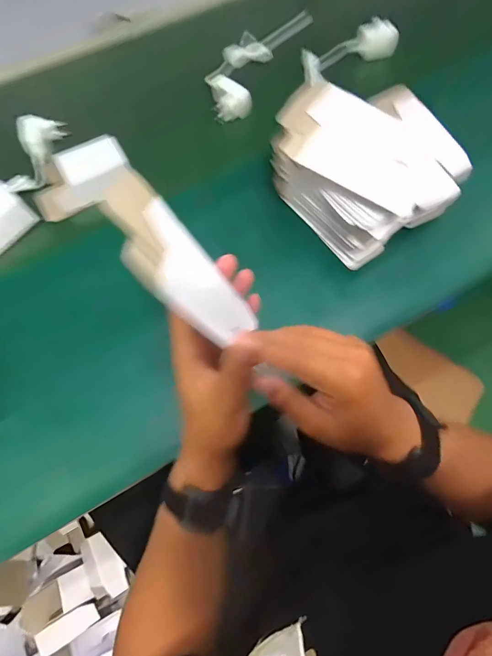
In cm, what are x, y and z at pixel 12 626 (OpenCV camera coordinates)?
(-49.6, 63.5, 77.1)

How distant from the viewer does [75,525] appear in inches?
29.13

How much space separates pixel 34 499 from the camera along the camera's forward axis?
0.494 metres

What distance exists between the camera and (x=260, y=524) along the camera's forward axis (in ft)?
1.072

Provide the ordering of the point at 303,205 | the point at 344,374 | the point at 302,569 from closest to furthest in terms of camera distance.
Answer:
1. the point at 344,374
2. the point at 302,569
3. the point at 303,205

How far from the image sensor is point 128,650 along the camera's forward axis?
0.308 m

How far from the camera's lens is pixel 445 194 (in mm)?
488

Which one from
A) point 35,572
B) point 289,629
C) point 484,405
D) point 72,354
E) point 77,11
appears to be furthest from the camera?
point 484,405

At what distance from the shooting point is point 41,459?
519mm

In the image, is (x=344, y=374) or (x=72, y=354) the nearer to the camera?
(x=344, y=374)

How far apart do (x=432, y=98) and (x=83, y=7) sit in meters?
0.967

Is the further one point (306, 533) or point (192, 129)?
point (192, 129)

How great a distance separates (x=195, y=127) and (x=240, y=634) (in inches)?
28.48

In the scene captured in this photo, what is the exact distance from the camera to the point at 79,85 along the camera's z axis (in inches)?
24.70

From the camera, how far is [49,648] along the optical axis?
27.01 inches

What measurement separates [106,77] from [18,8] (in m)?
0.450

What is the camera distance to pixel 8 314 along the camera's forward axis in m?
0.554

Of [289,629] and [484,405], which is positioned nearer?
[289,629]

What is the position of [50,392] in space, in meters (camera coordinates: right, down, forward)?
(-0.302, 0.100, 0.563)

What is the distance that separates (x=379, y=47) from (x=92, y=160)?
54.7 cm

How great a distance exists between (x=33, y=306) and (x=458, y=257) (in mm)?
1184

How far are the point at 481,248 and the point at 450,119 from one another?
1.357 feet

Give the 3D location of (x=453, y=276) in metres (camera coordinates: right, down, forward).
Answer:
(0.674, -0.169, 1.180)
